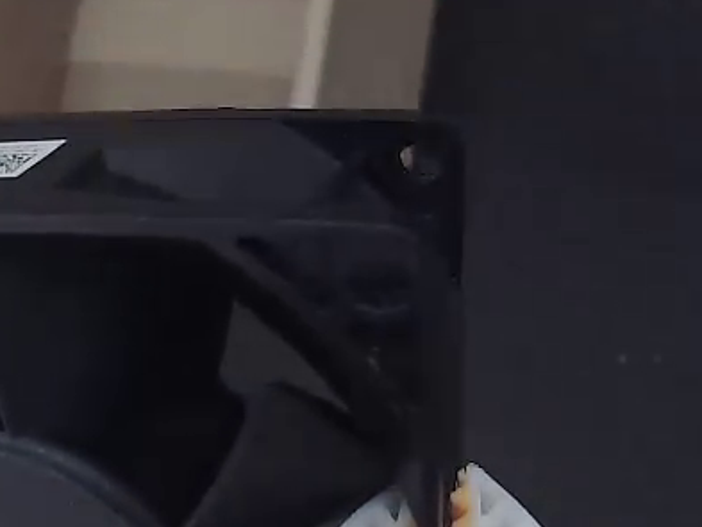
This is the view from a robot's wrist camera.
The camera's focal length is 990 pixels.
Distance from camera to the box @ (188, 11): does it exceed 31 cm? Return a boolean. true
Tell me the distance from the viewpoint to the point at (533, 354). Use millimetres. 339 mm
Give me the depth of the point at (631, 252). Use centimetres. 32.5 cm
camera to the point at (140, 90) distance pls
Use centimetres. 39.9 cm
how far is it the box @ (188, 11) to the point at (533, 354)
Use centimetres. 19.7 cm
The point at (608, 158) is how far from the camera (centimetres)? 32.8 cm
